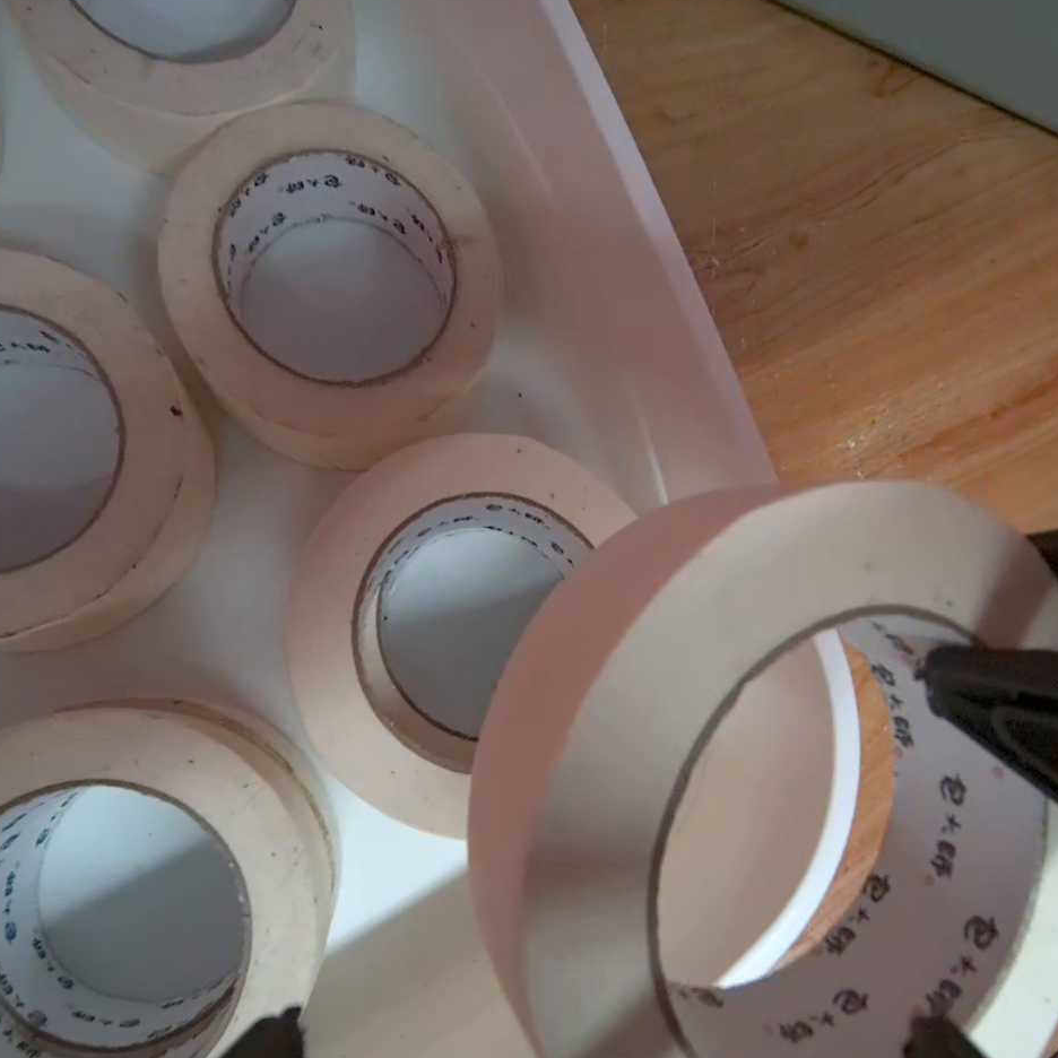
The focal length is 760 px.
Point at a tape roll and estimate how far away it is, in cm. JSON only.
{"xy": [313, 179], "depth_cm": 27.1}
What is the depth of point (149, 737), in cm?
20.0
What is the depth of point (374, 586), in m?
0.245
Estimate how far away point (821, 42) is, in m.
0.376
